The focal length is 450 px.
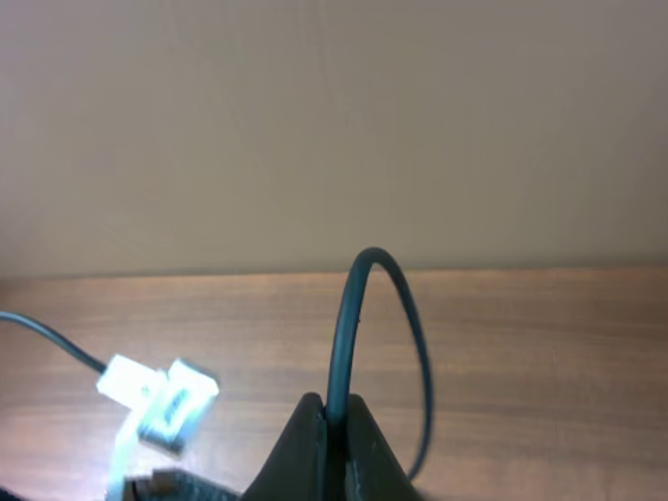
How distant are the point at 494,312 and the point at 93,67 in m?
0.62

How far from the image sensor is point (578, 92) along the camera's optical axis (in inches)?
19.55

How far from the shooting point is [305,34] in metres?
0.49

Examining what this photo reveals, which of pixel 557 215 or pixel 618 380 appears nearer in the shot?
pixel 618 380

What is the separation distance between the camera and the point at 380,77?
1.691 ft

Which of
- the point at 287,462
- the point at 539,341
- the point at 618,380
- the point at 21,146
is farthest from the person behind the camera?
the point at 21,146

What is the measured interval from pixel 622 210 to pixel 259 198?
1.651 ft

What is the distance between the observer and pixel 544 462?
1.606ft

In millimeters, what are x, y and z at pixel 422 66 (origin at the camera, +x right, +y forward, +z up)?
(99, 500, 205)

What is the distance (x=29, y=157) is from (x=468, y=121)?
2.082ft

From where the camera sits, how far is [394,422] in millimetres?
554

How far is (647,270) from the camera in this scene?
2.087 ft

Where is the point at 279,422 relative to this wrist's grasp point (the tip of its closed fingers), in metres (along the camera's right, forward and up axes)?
(-0.070, 0.487, -0.187)

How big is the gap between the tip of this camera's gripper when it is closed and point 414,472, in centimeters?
47.6

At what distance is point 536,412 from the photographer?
1.737 ft

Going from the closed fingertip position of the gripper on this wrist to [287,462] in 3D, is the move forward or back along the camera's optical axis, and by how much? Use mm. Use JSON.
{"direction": "back", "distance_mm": 31}

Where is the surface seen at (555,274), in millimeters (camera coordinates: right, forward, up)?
(327, 662, -36)

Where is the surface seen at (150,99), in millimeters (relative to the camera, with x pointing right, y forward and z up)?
(-235, 577, 194)

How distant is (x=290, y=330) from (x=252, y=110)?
0.32 meters

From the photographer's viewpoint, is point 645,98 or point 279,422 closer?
point 645,98

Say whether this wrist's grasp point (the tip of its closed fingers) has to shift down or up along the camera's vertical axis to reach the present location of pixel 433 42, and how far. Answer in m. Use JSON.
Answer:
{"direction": "up", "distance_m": 0.258}

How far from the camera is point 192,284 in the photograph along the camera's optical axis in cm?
79.5

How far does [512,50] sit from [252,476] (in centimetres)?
56.6

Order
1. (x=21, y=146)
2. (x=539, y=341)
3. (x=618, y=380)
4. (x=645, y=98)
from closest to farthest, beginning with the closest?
(x=645, y=98)
(x=618, y=380)
(x=539, y=341)
(x=21, y=146)

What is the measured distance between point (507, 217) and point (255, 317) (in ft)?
1.33

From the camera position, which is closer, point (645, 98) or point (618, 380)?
point (645, 98)

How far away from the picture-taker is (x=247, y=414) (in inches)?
23.62
